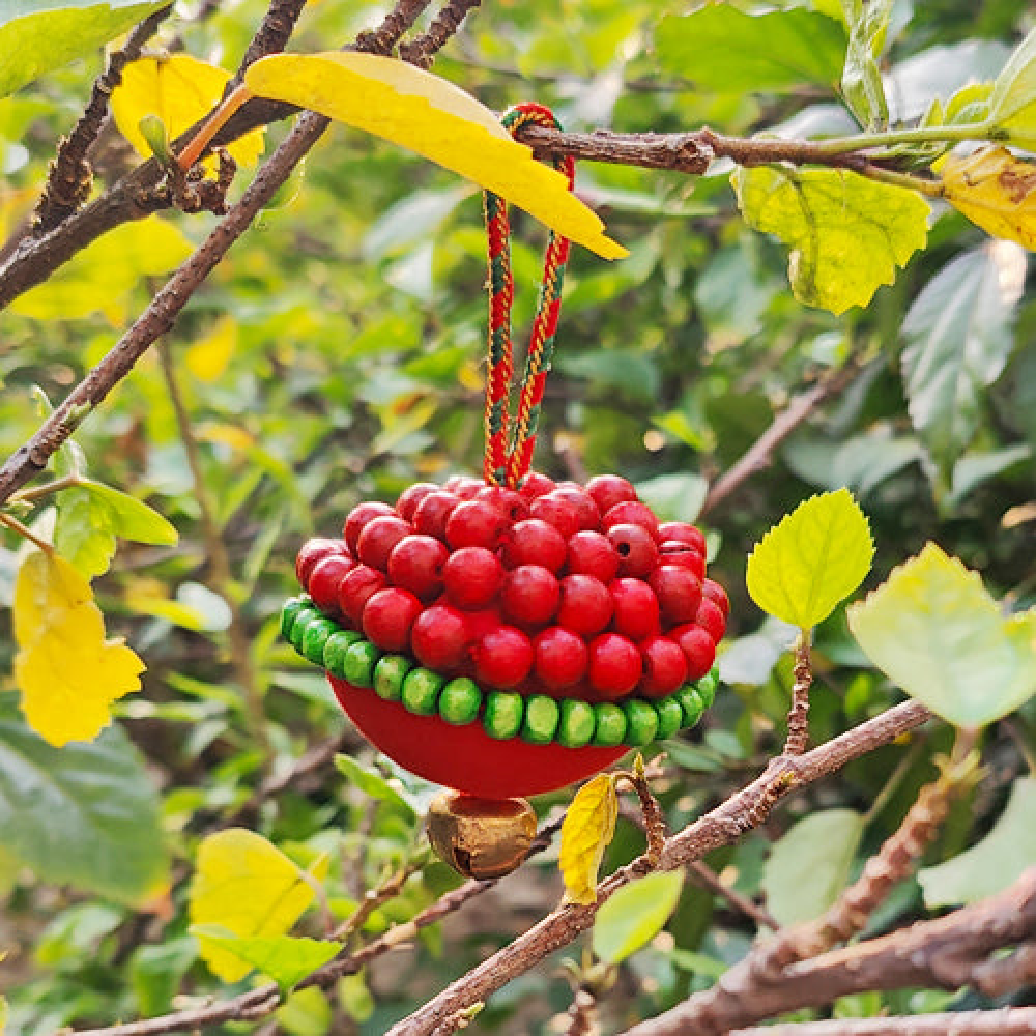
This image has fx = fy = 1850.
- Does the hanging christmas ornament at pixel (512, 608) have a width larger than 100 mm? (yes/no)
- no
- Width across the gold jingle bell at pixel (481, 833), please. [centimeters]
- approx. 1.7 cm
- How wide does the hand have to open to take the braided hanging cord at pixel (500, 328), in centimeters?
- approx. 1.1 cm
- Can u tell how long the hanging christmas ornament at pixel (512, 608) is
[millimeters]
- approx. 125 mm
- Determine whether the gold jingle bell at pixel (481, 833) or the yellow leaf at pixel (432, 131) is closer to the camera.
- the yellow leaf
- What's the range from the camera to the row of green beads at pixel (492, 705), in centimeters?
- approx. 29.2 cm
